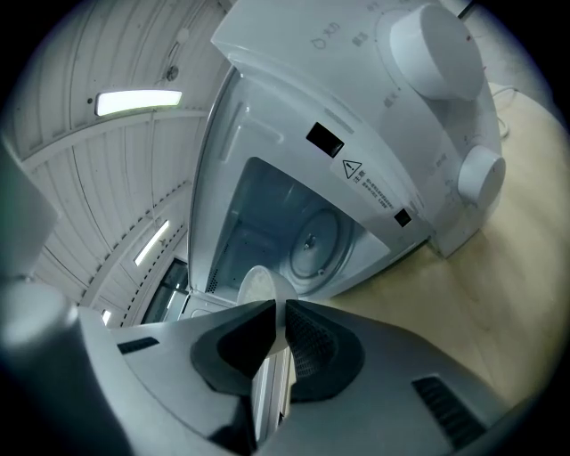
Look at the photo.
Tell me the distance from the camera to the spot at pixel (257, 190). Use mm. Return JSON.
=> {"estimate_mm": 360}
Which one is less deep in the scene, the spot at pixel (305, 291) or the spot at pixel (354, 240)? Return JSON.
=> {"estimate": "spot at pixel (354, 240)"}
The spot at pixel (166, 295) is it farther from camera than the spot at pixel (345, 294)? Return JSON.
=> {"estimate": true}
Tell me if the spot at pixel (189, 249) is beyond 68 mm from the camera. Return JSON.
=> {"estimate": true}
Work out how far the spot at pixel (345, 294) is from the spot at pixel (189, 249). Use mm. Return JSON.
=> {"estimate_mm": 256}
